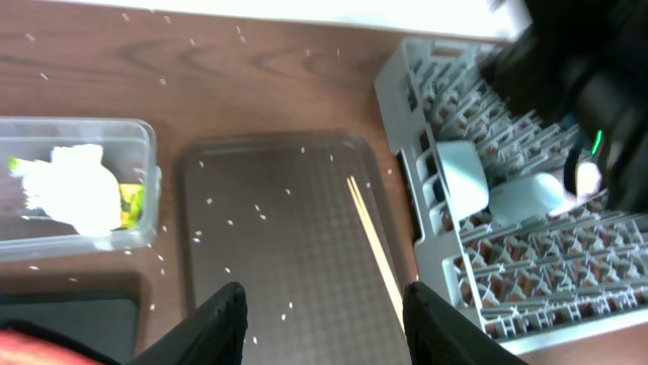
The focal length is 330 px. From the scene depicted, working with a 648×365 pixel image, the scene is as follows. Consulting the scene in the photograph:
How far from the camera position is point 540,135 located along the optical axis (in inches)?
24.77

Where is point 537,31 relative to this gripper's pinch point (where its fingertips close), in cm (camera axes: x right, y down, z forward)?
(14.5, -13.7, 12.7)

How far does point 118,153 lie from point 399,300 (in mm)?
415

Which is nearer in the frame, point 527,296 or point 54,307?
point 54,307

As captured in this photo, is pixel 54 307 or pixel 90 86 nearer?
pixel 54 307

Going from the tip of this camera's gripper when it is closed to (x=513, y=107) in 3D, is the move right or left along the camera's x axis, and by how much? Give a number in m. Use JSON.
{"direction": "right", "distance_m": 0.154}

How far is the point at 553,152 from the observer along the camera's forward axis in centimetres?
64.0

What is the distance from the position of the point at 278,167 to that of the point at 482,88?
0.432 metres

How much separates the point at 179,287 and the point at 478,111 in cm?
58.5

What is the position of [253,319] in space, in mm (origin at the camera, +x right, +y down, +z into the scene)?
(-90, 168, 403)

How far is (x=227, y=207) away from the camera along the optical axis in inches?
17.68

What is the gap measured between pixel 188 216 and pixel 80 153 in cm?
14.0

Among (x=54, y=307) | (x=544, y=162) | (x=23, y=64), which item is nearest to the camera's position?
(x=54, y=307)

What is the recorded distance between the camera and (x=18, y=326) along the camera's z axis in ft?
1.127

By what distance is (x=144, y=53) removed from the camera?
0.509m

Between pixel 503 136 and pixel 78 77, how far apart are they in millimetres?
713

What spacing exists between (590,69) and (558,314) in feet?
1.592

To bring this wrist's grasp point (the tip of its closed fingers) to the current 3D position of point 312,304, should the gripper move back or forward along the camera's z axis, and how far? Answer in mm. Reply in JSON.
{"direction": "forward", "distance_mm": 333}

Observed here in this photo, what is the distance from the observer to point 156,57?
51.1cm

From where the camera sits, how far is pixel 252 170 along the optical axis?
479mm

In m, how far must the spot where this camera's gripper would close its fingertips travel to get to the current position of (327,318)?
0.361

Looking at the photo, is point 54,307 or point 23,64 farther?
point 23,64

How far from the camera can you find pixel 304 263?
0.446 metres

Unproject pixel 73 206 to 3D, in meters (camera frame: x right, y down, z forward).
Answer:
(-0.279, 0.026, 0.358)

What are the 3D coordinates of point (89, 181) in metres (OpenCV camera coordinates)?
(-0.269, -0.001, 0.369)

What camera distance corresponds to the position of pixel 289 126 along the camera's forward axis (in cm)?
52.7

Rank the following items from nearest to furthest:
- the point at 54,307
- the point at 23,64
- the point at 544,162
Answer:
the point at 54,307 < the point at 23,64 < the point at 544,162
